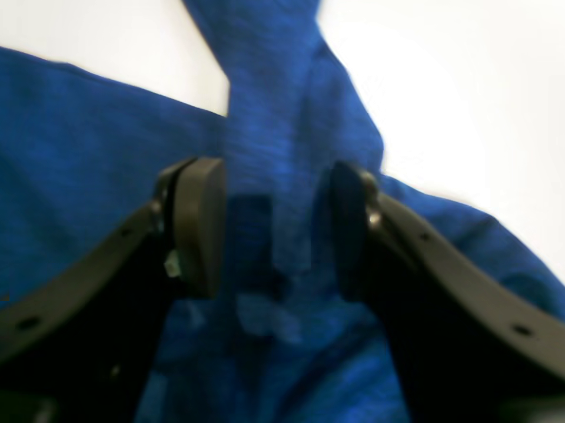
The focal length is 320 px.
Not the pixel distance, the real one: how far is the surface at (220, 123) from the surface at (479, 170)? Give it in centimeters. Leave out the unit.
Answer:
11
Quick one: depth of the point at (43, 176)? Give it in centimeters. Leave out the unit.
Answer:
14
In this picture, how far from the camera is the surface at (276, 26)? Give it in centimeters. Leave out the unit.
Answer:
12
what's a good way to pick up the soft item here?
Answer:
pinch a raised fold and lift gently
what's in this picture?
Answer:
a crumpled piece of dark blue fabric lies on a white surface, with two blurry black gripper fingers reaching in from the bottom.
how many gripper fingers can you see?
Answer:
two
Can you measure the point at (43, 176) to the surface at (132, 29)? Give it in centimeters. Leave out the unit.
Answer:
8
